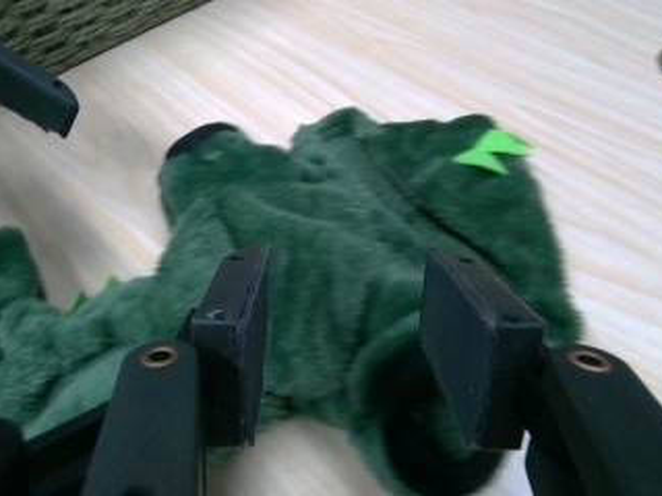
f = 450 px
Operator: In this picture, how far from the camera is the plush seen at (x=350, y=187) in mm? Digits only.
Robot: 188
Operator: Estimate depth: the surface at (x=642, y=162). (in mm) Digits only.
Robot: 232
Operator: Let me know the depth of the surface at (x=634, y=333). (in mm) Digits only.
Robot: 184
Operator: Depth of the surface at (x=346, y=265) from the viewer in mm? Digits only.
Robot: 144
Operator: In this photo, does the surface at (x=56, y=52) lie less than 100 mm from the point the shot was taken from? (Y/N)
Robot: N
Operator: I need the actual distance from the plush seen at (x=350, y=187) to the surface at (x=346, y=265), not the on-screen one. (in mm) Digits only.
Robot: 54
